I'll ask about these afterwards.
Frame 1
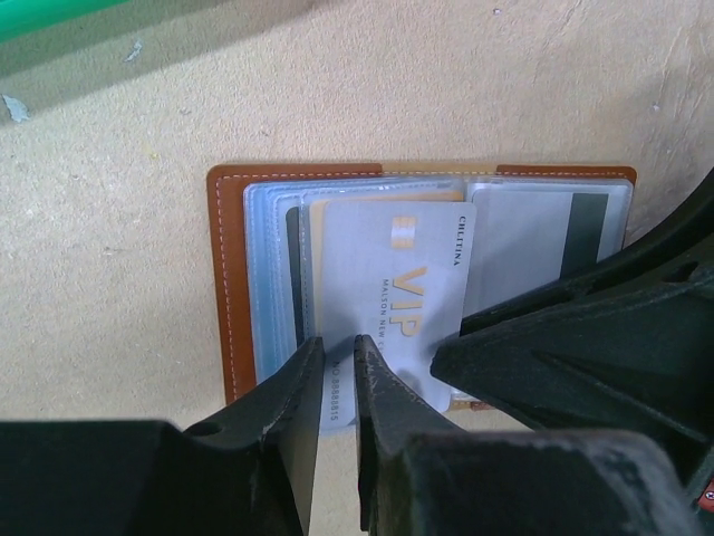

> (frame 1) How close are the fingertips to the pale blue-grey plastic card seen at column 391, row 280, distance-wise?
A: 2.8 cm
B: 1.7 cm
A: 2.8 cm
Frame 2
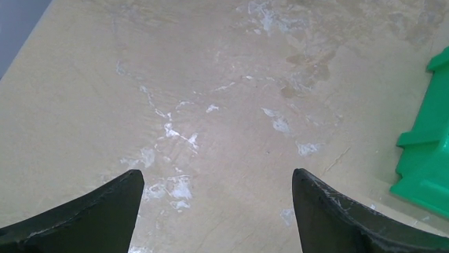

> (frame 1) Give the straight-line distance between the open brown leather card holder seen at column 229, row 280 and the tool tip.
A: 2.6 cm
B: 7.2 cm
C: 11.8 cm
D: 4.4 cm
D: 4.4 cm
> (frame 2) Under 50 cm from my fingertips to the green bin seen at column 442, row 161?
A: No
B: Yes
B: Yes
